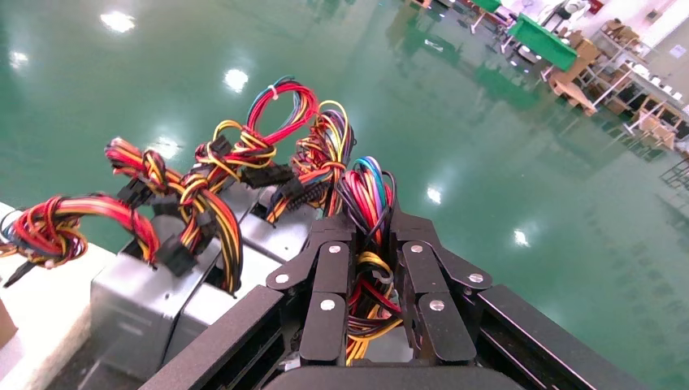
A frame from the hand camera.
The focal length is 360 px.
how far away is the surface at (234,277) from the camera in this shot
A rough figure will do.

30 centimeters

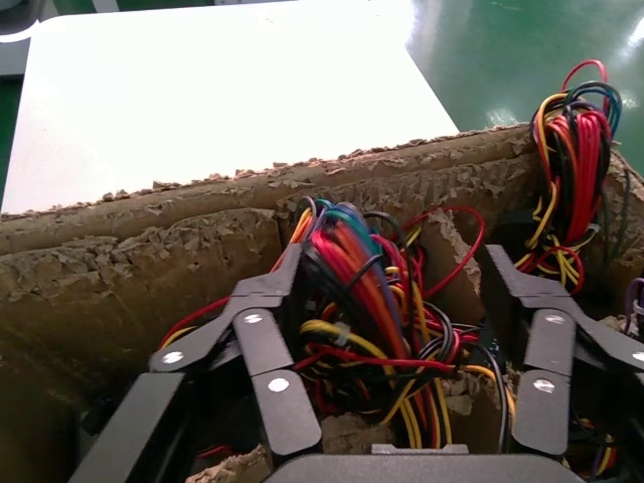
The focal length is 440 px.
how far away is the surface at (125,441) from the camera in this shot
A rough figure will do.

8 centimeters

